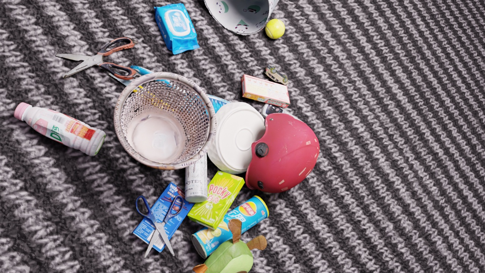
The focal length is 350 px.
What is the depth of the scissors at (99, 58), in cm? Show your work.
Edge pixels: (62, 76), (136, 71)
Real span across the view ≈ 19.6 cm
Span in pixels = sqrt((136 - 62)^2 + (76 - 71)^2) = 74 px
Depth = focal length * real span / span in pixels = 350 * 19.6 / 74 = 92.7 cm
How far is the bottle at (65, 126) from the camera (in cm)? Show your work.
Edge pixels: (15, 108), (101, 145)
Real span across the view ≈ 22.3 cm
Span in pixels = sqrt((101 - 15)^2 + (145 - 108)^2) = 94 px
Depth = focal length * real span / span in pixels = 350 * 22.3 / 94 = 83.0 cm
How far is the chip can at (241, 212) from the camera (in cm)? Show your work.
Edge pixels: (195, 249), (265, 203)
Real span across the view ≈ 22.3 cm
Span in pixels = sqrt((265 - 195)^2 + (249 - 203)^2) = 84 px
Depth = focal length * real span / span in pixels = 350 * 22.3 / 84 = 92.9 cm
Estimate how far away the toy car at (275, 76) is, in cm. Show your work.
Edge pixels: (265, 67), (287, 84)
Real span across the view ≈ 8.9 cm
Span in pixels = sqrt((287 - 265)^2 + (84 - 67)^2) = 28 px
Depth = focal length * real span / span in pixels = 350 * 8.9 / 28 = 111.2 cm
